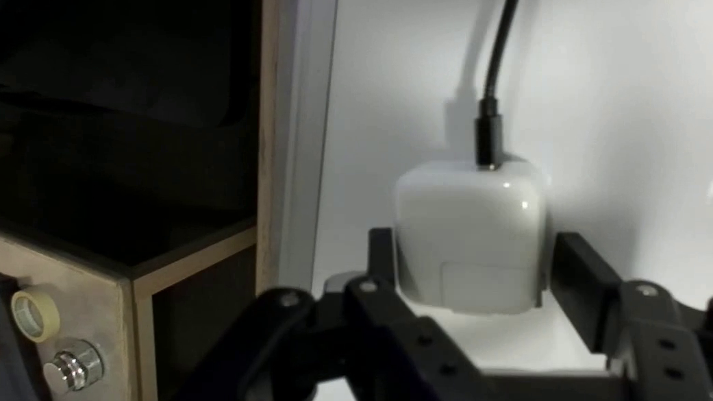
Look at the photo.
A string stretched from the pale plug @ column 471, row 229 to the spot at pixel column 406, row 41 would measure 73 millimetres.
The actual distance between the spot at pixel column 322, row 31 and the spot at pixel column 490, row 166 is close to 85 millimetres.
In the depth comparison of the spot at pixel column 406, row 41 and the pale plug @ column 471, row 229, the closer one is the pale plug @ column 471, row 229.
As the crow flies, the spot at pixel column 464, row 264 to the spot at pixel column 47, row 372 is 1052 millimetres.
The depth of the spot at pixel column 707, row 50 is 138 millimetres.
